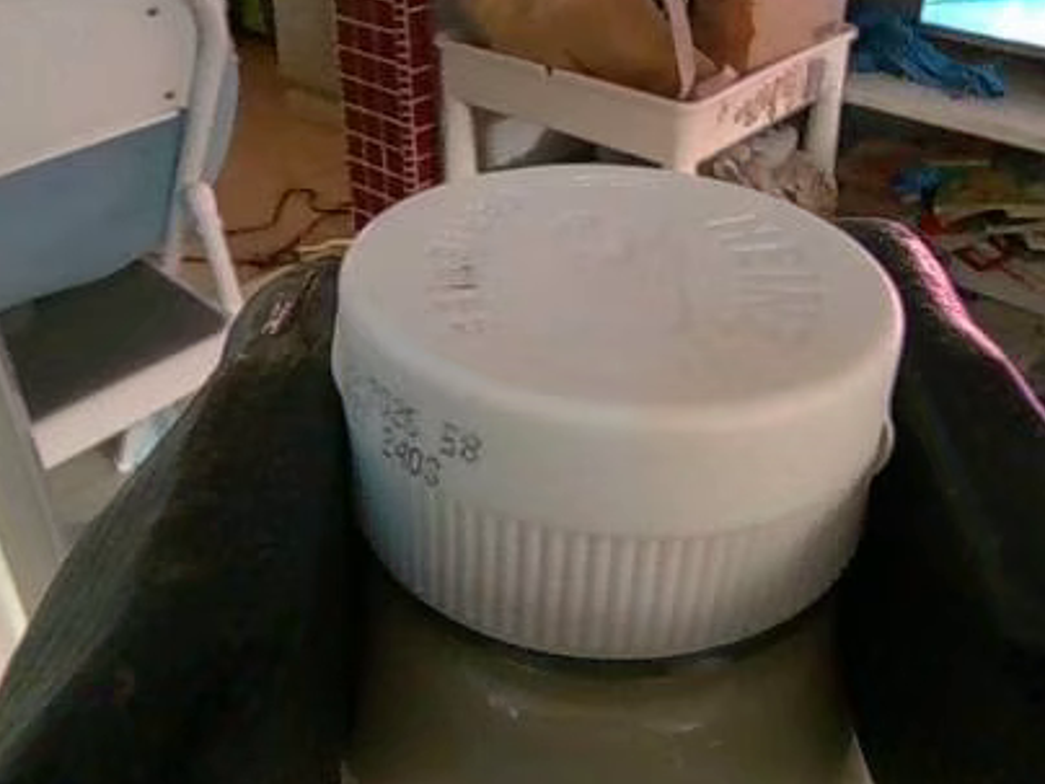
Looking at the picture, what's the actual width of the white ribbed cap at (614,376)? Just about 1.3 inches.
